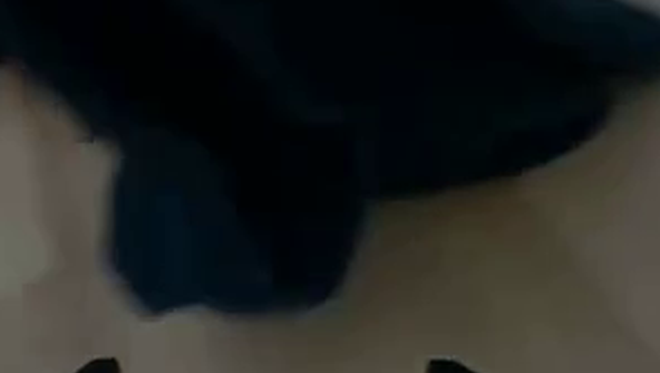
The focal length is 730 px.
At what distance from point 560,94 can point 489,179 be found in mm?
28

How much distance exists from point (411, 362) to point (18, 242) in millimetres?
154

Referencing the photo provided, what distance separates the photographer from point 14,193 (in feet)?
0.891

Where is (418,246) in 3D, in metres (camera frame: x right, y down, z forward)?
(0.023, 0.017, 0.206)

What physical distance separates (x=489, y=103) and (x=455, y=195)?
0.028 m

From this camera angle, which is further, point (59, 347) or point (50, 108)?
point (50, 108)

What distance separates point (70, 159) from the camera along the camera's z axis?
0.891 ft

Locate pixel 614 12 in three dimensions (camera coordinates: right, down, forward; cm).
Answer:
(7.5, -4.6, 21.5)

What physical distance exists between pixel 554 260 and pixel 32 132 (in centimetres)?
20.6

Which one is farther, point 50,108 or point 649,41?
point 50,108

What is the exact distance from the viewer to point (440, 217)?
21.0 centimetres

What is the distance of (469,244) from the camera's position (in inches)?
7.97

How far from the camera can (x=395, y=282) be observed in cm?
20.2

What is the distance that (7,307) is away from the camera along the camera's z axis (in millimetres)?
239

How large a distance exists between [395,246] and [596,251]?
0.050m

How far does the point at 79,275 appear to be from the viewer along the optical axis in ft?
0.780

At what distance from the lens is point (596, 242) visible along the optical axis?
0.193m

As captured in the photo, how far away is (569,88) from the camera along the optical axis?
206 mm

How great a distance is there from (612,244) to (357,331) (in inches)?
2.61

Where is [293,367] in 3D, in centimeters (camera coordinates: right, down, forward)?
(-1.0, 5.0, 19.7)
